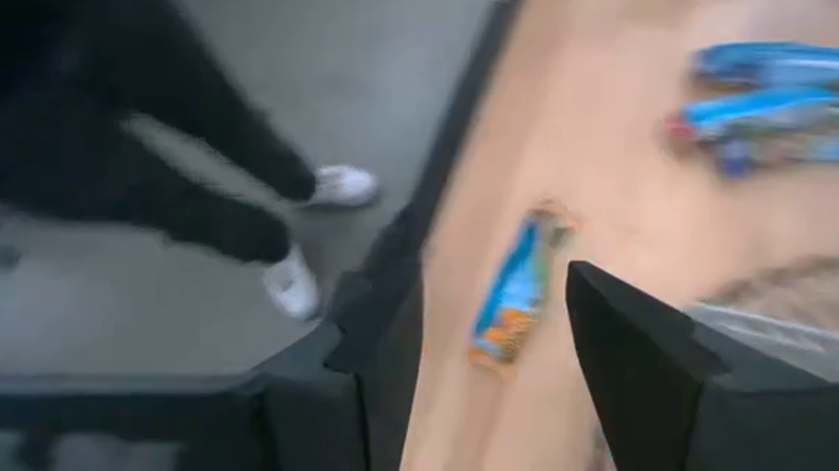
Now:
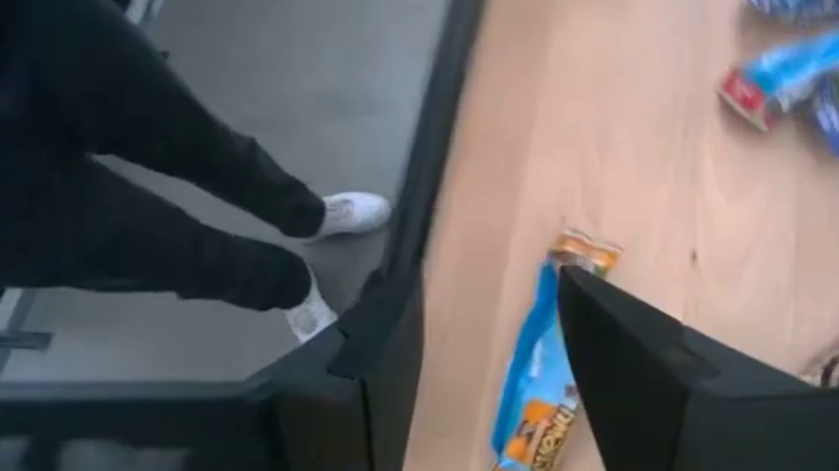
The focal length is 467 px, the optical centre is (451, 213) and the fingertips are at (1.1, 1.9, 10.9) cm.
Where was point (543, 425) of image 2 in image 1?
[514, 323]
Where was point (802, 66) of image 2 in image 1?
[722, 115]
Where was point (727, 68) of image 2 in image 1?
[671, 109]
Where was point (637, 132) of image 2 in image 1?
[605, 142]
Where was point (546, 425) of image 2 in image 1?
[516, 323]
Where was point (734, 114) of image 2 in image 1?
[672, 140]
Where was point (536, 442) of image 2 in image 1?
[507, 333]
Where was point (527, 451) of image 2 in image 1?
[501, 337]
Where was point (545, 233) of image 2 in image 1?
[531, 199]
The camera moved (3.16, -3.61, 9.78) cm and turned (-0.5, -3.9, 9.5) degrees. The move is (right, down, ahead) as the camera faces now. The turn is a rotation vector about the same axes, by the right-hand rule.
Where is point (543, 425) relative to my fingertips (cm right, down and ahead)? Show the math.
In image 1: (514, 323)
Lens distortion: small
Corrected for the turn = (514, 323) rotated by (0.5, 3.9, -9.5) degrees = (564, 305)
Disparity in y = 305 - 425 = -120 px
Pixels from centre = 305 - 213 = 92 px
Depth = (focal length · move down - pixels from centre · move ahead) / disparity = (467 · (-3.61) - 92 · 9.78) / (-120) = (-1685.87 - 899.76) / (-120) = -2585.63 / (-120) = 21.5 cm
Right of the camera = (x - centre x) · depth / focal length = (543 - 451) · 21.5 / 467 = 4.2 cm
Down from the camera = (y - centre y) · depth / focal length = (425 - 213) · 21.5 / 467 = 9.8 cm
From the fingertips = (right, down, depth) - fingertips = (4.2, 9.8, 21.5) - (1.1, 1.9, 10.9) = (3.1, 7.9, 10.6) cm
Would the fingertips close on that exact spot? no
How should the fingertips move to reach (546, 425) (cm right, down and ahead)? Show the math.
In image 1: (516, 323)
Lens distortion: small
Corrected for the turn = (516, 323) rotated by (0.5, 3.9, -9.5) degrees = (566, 305)
Disparity in y = 305 - 425 = -120 px
Pixels from centre = 305 - 213 = 92 px
Depth = (focal length · move down - pixels from centre · move ahead) / disparity = (467 · (-3.61) - 92 · 9.78) / (-120) = (-1685.87 - 899.76) / (-120) = -2585.63 / (-120) = 21.5 cm
Right of the camera = (x - centre x) · depth / focal length = (546 - 451) · 21.5 / 467 = 4.4 cm
Down from the camera = (y - centre y) · depth / focal length = (425 - 213) · 21.5 / 467 = 9.8 cm
From the fingertips = (right, down, depth) - fingertips = (4.4, 9.8, 21.5) - (1.1, 1.9, 10.9) = (3.3, 7.9, 10.6) cm
Would the fingertips close on that exact spot? no
